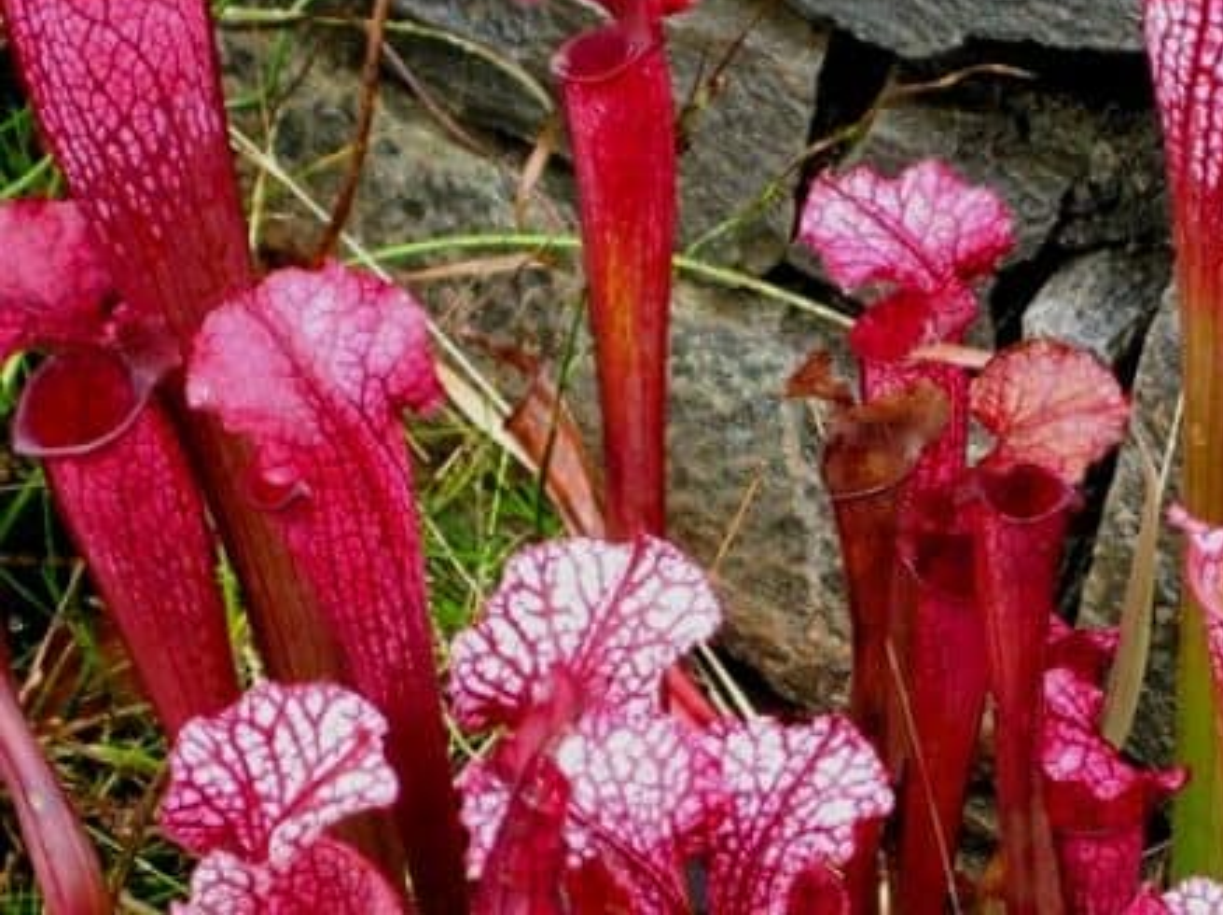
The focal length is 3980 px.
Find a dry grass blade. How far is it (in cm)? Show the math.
Position in the image: (1140, 591)
Opposite edges: (1115, 745), (1179, 395)
Apparent span = sqrt((1179 - 1115)**2 + (745 - 395)**2) = 356 px
Actual span ~ 13.2 cm
Distance from the camera = focal length * actual span / apparent span = 3980 * 13.2 / 356 = 147.6 cm
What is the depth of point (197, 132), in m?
1.308
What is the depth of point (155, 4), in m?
1.285
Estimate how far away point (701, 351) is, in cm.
200.0
